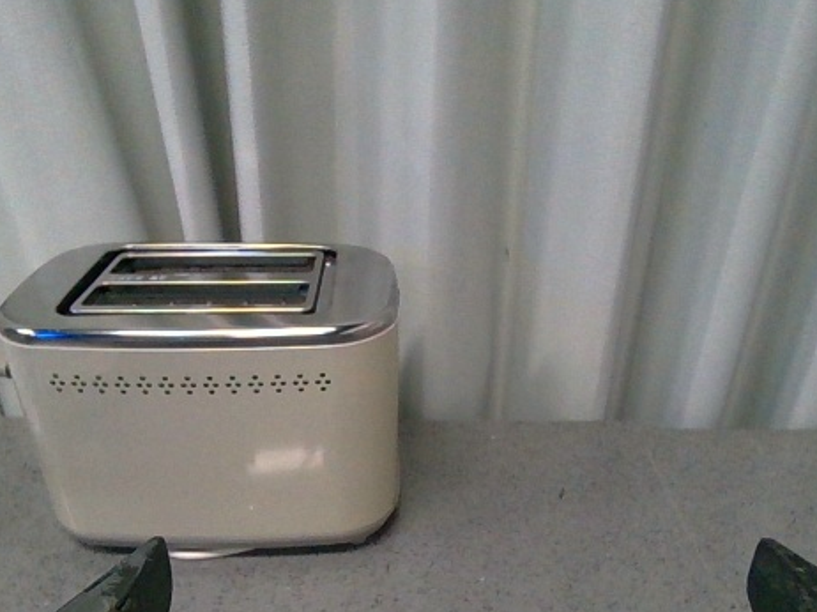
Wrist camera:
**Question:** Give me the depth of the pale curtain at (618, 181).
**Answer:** 21.5 in.

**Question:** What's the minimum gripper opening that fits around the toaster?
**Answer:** 9.2 in.

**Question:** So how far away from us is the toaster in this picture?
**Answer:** 16.8 in.

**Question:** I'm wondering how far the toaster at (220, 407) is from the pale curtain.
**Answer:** 13.9 in.

